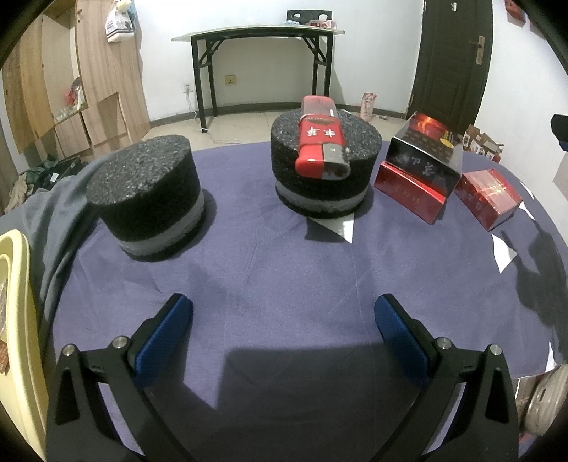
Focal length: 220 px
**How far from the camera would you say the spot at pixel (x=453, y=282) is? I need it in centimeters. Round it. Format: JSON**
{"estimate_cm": 11}

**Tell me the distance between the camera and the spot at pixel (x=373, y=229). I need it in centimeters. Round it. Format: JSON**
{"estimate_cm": 13}

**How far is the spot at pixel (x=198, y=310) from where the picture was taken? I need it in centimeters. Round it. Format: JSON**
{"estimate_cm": 10}

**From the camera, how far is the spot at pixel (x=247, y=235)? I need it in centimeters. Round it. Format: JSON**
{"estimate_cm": 13}

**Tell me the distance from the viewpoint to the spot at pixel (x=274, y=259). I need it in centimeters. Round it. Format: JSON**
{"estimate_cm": 12}

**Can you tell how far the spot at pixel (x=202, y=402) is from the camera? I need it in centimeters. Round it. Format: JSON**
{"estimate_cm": 7}

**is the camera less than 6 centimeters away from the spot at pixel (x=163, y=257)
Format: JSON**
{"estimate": false}

